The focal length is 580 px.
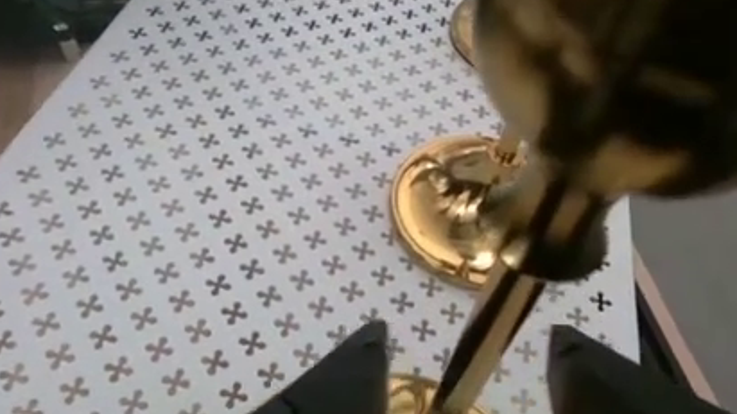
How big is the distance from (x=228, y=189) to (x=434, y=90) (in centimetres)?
9.7

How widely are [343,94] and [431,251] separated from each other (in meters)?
0.09

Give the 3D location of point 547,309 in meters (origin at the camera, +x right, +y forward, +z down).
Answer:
(0.057, 0.180, 0.033)

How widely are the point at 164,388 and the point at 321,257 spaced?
60 mm

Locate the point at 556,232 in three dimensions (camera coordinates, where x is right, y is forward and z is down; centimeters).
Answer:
(2.2, 6.5, 0.3)

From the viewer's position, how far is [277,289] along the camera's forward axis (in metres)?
0.18

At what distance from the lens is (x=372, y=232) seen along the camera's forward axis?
197 mm

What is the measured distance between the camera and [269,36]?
10.14 inches

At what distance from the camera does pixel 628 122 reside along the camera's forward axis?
0.166 feet

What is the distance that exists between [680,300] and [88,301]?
1.54 meters

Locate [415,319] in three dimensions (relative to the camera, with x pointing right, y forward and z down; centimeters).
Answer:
(1.5, 17.7, 3.5)

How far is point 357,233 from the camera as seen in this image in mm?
196

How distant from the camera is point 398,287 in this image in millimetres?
184

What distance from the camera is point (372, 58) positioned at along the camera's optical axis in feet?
0.84

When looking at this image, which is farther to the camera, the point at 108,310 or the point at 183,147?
the point at 183,147

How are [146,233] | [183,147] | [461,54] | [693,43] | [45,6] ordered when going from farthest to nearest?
[45,6]
[461,54]
[183,147]
[146,233]
[693,43]

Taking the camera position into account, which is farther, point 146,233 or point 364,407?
point 146,233

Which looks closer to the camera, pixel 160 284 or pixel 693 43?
pixel 693 43

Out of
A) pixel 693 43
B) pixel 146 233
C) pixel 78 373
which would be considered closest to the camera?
pixel 693 43

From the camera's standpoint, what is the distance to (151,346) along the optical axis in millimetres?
165

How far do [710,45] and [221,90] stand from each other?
0.21m

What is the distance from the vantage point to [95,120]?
217 mm

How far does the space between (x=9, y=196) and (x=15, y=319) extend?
46mm
